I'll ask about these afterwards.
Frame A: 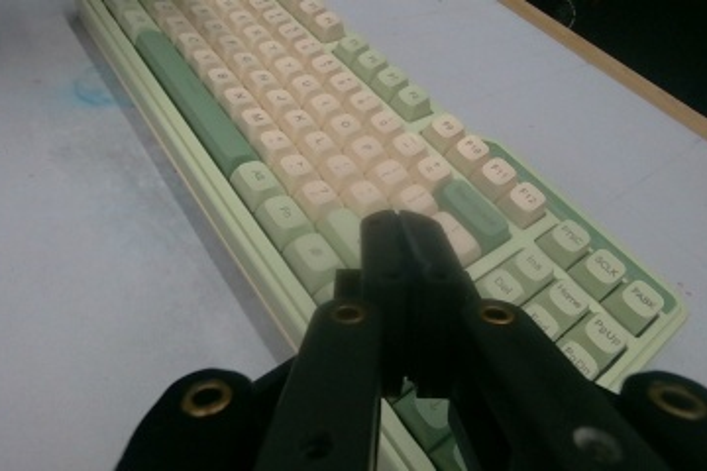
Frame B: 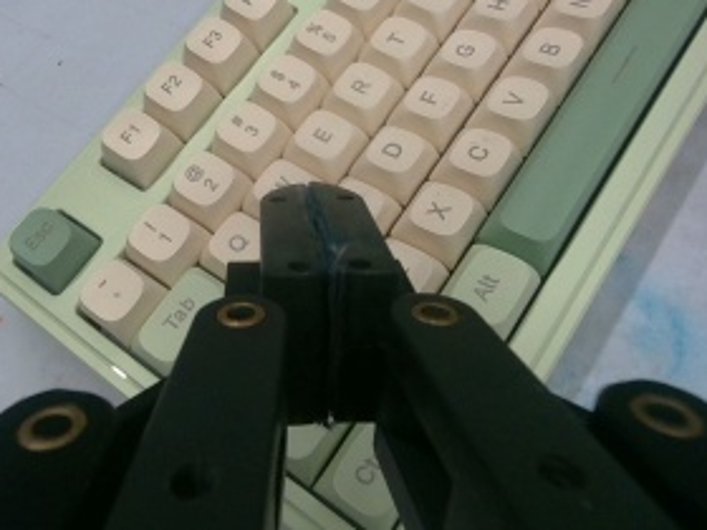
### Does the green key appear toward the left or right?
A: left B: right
A

